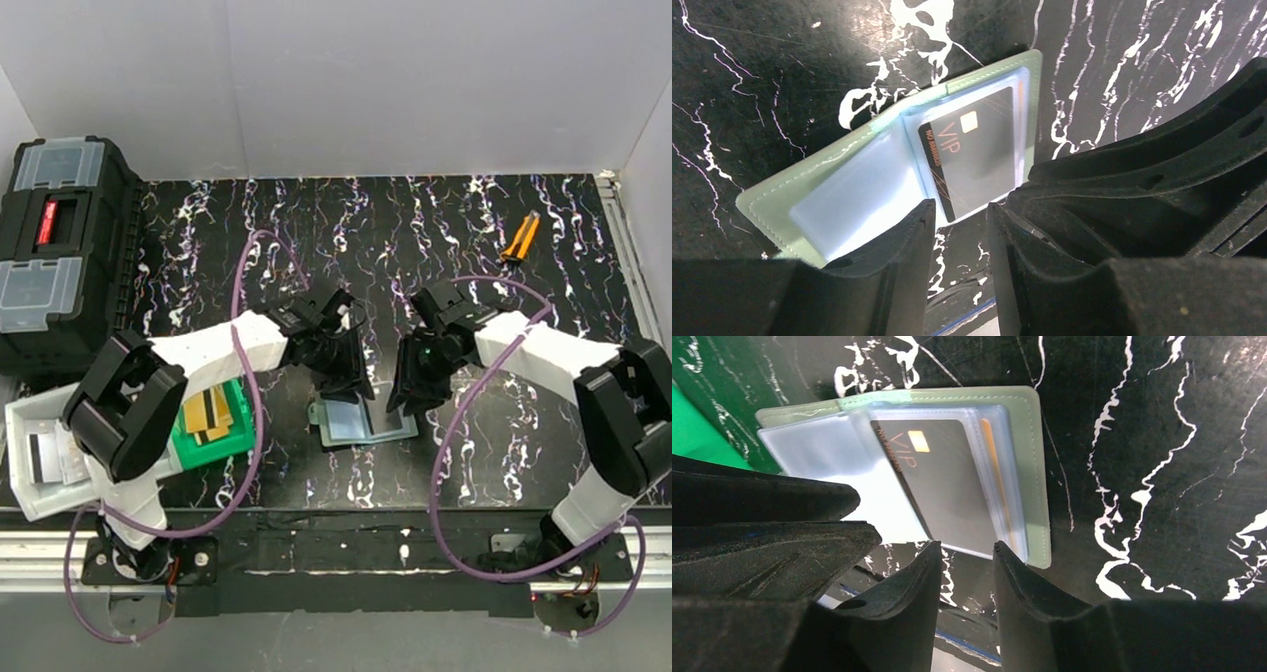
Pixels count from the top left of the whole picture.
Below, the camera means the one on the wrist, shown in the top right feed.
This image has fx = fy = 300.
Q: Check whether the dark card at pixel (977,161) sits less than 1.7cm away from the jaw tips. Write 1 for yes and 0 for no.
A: 0
